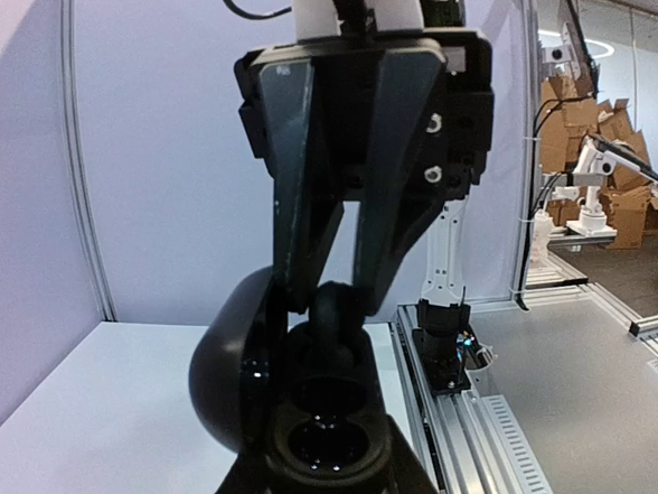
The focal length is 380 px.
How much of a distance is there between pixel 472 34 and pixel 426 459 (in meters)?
0.504

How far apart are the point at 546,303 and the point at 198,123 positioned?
895mm

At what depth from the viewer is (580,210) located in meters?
1.242

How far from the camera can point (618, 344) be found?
24.19 inches

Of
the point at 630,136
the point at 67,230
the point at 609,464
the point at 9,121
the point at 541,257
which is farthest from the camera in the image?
the point at 630,136

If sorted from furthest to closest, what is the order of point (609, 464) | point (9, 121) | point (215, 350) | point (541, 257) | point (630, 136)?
point (630, 136) → point (541, 257) → point (9, 121) → point (609, 464) → point (215, 350)

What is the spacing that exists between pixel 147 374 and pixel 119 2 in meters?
0.798

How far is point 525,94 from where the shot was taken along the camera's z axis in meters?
0.700

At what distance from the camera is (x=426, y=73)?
0.106 meters

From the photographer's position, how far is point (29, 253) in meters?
0.609

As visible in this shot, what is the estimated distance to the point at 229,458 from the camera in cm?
46.6

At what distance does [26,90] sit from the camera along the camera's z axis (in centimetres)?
56.4

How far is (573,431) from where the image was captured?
0.443m

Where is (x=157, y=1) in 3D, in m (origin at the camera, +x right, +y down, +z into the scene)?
(-0.371, -0.526, 0.645)

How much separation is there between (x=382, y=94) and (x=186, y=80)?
2.421 feet

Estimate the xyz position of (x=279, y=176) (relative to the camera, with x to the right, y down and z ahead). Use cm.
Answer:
(-1.4, -2.0, 10.8)

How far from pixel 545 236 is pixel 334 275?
0.685 metres

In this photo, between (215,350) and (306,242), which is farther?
(306,242)

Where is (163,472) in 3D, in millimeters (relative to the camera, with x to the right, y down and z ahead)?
(-227, 314, 432)

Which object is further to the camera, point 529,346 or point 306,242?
point 529,346

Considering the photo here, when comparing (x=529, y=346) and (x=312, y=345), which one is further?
(x=529, y=346)

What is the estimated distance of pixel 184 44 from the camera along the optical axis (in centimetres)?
67.9

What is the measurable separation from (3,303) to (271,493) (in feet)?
2.477
